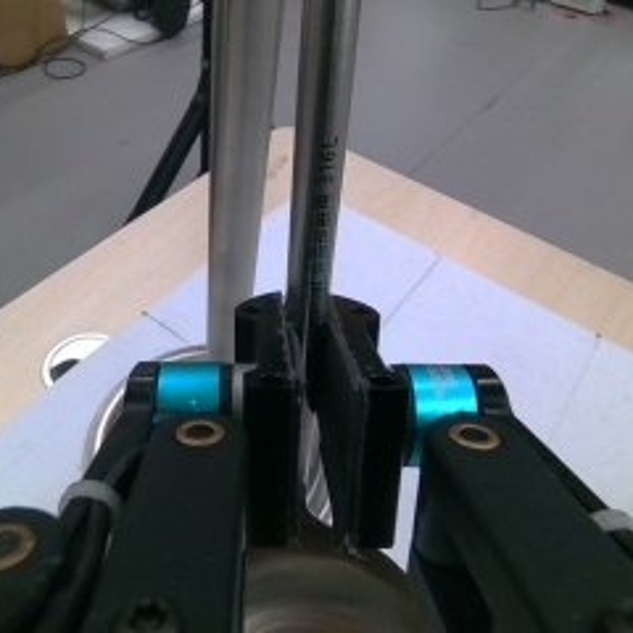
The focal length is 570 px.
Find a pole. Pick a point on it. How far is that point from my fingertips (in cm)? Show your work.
Where the fingertips would meet: pixel (297, 349), depth ≈ 11.2 cm
Pole: pixel (241, 159), depth ≈ 16.8 cm
Forward = object depth - fingertip depth = 16.8 - 11.2 = 5.6 cm
Right of the fingertips ≈ -1.1 cm
Down from the fingertips ≈ -5.2 cm
Distance = √(forward² + right² + down²) = √(5.6² + (-1.1)² + (-5.2)²) = 7.7 cm
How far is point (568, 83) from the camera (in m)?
2.166
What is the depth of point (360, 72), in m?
2.082
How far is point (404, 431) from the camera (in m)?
0.080
